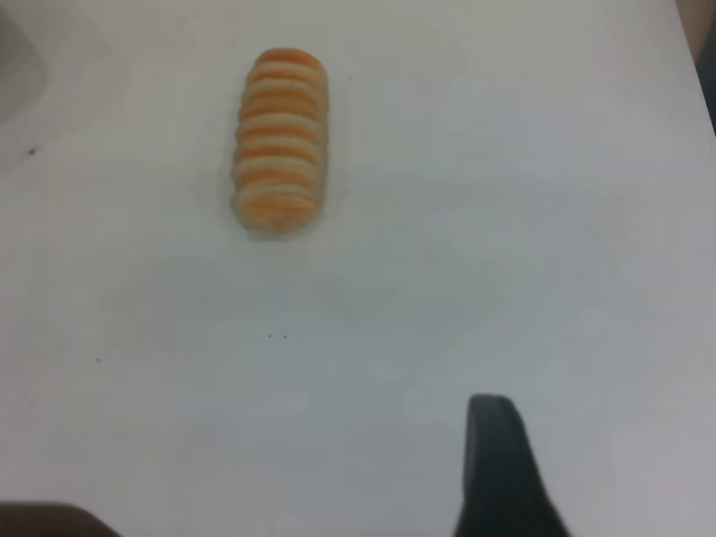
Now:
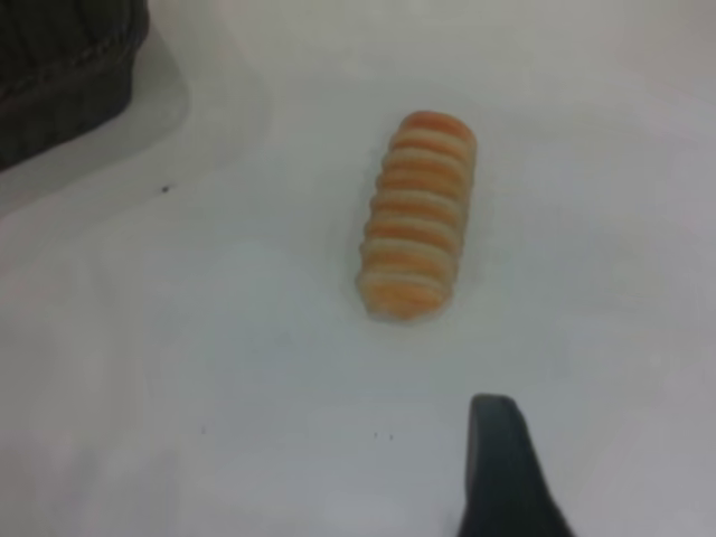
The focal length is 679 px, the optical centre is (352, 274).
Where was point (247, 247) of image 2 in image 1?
[122, 193]
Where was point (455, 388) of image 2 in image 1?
[338, 288]
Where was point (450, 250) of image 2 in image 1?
[315, 163]
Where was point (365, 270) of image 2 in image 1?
[238, 191]
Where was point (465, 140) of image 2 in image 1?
[315, 69]
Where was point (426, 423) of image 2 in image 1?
[316, 322]
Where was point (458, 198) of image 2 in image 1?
[316, 118]
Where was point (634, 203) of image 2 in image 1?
[472, 114]
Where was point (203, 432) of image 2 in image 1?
[99, 365]
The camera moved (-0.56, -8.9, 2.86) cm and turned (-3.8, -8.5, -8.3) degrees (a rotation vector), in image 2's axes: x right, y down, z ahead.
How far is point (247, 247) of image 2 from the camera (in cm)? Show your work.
In image 1: (122, 193)
Lens distortion: small
Without the rotation = (122, 193) rotated by (3.8, 8.5, 8.3) degrees = (244, 126)
Parallax in y = 126 - 247 = -121 px
Pixels from centre = 126 - 274 = -148 px
Depth = (focal length · move down - pixels from centre · move ahead) / parallax = (679 · (-8.9) - (-148) · 2.86) / (-121) = (-6043.1 - (-423.28)) / (-121) = -5619.82 / (-121) = 46.4 cm
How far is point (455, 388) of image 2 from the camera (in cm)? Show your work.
In image 1: (338, 288)
Lens distortion: small
Without the rotation = (338, 288) rotated by (3.8, 8.5, 8.3) degrees = (440, 248)
Parallax in y = 248 - 388 = -140 px
Pixels from centre = 248 - 274 = -26 px
Depth = (focal length · move down - pixels from centre · move ahead) / parallax = (679 · (-8.9) - (-26) · 2.86) / (-140) = (-6043.1 - (-74.36)) / (-140) = -5968.74 / (-140) = 42.6 cm
